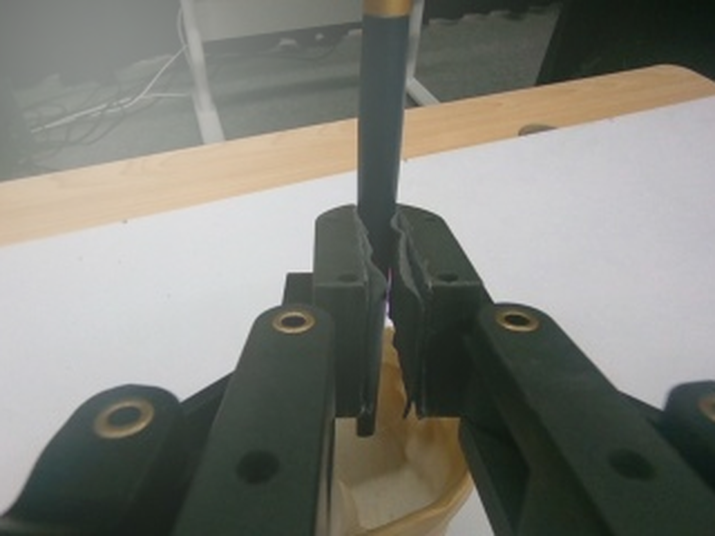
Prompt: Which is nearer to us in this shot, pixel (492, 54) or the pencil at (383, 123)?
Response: The pencil at (383, 123)

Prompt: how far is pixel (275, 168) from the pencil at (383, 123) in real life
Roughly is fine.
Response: 0.3 metres

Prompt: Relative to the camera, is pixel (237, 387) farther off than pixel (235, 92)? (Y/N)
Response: N

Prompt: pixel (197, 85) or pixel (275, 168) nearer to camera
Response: Pixel (275, 168)

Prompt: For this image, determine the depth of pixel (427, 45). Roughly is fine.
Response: 2.1 metres

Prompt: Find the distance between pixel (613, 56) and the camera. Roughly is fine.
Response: 1.1 metres

